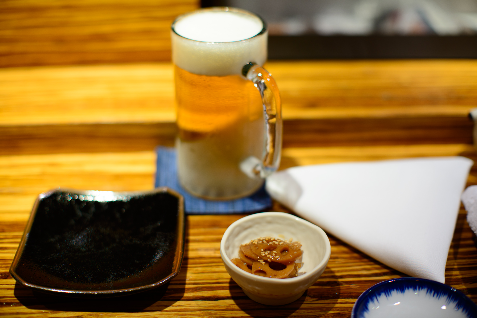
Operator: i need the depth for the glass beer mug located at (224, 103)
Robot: 46 centimetres
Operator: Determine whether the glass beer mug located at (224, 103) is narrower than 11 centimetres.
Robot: yes
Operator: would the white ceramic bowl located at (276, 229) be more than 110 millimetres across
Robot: no
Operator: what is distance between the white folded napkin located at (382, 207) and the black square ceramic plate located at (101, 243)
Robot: 23 centimetres
